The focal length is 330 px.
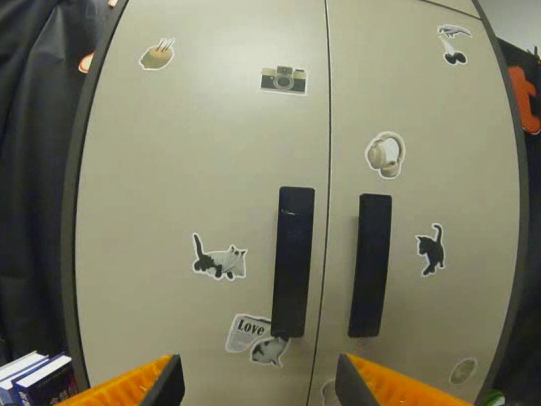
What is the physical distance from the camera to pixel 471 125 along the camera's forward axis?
0.308 m

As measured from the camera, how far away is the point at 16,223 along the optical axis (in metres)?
0.552

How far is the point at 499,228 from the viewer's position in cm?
30.6

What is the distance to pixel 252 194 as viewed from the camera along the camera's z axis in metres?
0.287

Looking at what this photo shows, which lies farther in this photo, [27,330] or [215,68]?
[27,330]

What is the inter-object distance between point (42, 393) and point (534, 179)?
3.490 ft

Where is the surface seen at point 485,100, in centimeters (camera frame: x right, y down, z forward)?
(26.6, -14.8, 31.3)

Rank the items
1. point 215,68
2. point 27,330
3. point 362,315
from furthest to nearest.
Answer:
point 27,330 → point 215,68 → point 362,315

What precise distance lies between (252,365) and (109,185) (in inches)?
9.55

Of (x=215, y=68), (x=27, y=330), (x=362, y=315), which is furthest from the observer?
(x=27, y=330)

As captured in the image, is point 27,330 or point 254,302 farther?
point 27,330

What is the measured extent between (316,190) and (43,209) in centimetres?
63.6

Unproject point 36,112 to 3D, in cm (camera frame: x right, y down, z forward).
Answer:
(-55.3, -25.5, 58.5)

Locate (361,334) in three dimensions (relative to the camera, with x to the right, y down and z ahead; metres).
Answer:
(0.083, 0.133, 0.257)

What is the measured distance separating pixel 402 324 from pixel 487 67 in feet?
1.251

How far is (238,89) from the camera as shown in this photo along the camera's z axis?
0.960ft

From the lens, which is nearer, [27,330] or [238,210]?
[238,210]

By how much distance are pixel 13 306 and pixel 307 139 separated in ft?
2.462

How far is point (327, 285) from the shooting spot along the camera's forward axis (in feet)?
0.933

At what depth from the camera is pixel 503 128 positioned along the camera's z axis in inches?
12.36

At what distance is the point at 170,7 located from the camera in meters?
0.296

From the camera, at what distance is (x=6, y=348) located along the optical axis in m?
0.488

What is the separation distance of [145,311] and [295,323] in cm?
14.2
